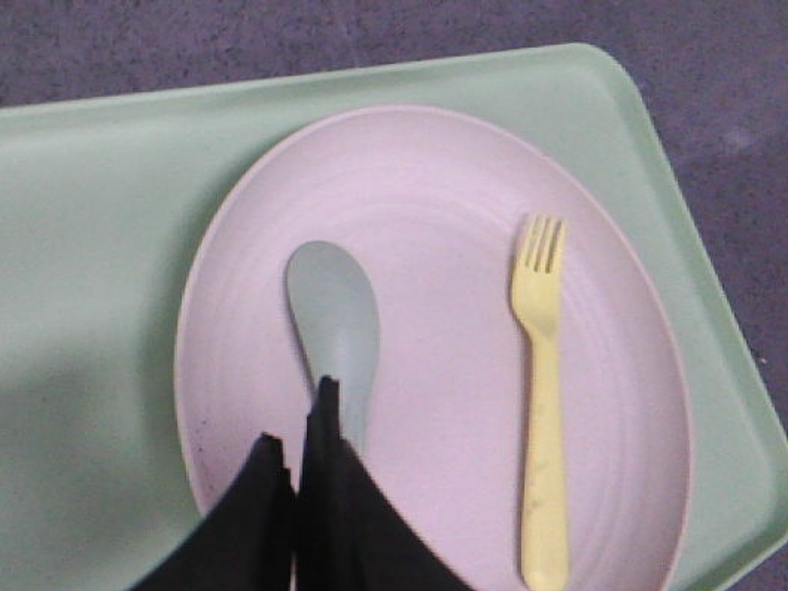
In the real scene, the fork at (538, 267) and the green tray at (15, 244) are separated by 21.8 centimeters, point to point.
From one end to the other, the grey-green spoon is roughly 7.1 centimeters.
